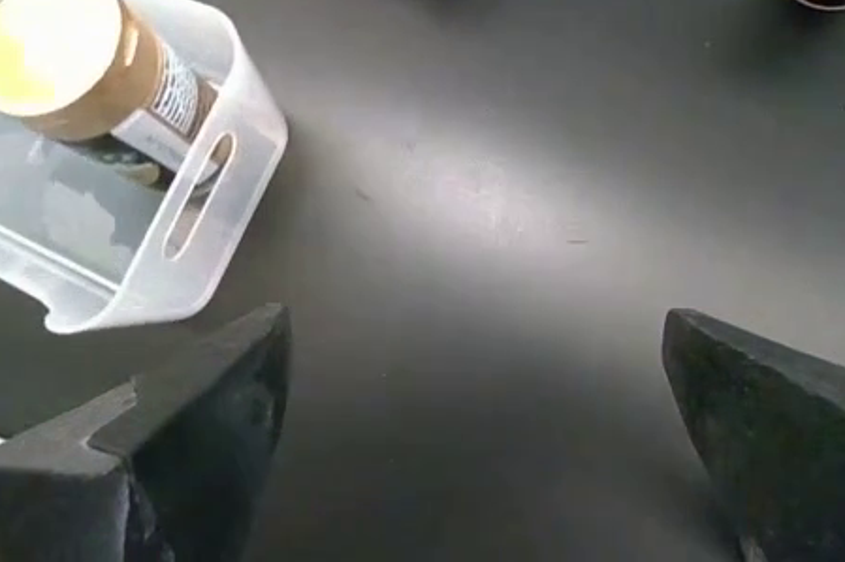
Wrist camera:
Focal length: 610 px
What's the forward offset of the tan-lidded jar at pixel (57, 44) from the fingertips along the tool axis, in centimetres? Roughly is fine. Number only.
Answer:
12
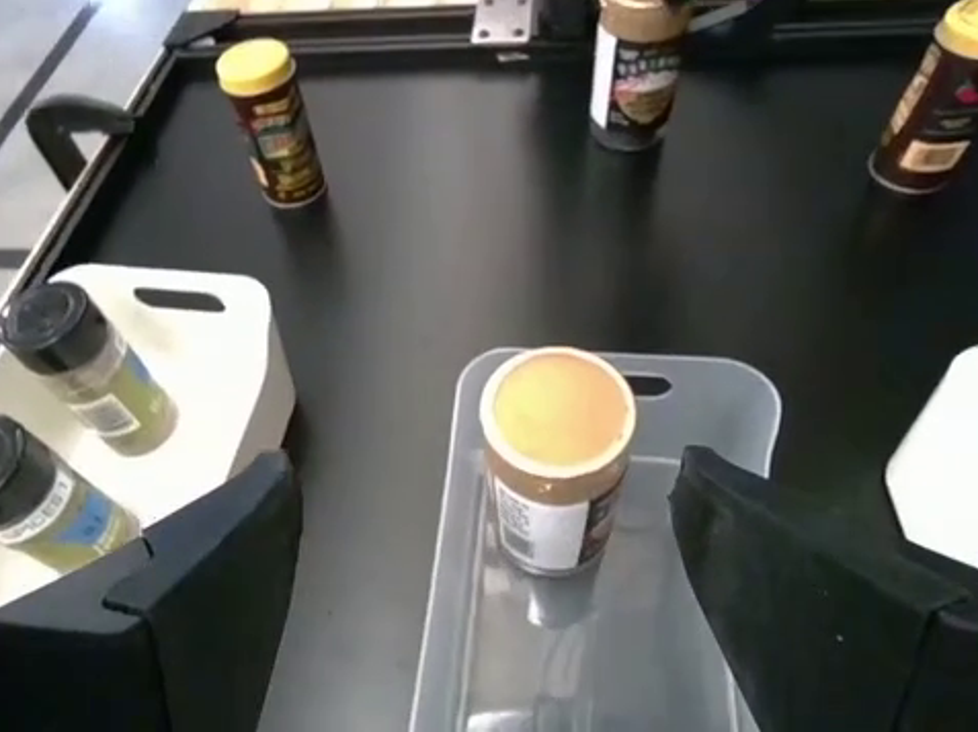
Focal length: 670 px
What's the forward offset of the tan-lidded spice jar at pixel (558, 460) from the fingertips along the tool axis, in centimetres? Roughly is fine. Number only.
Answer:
12
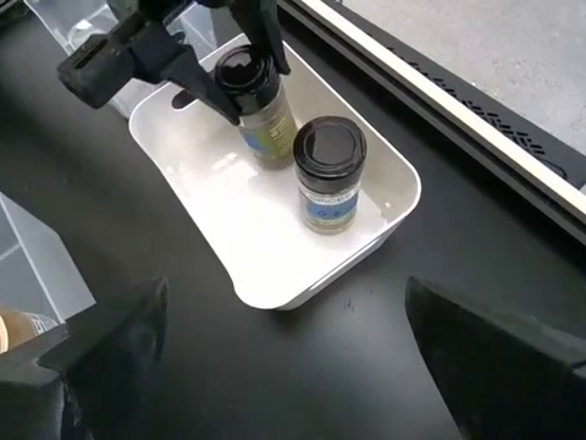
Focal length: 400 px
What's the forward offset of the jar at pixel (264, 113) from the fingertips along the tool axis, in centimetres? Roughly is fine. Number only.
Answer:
20
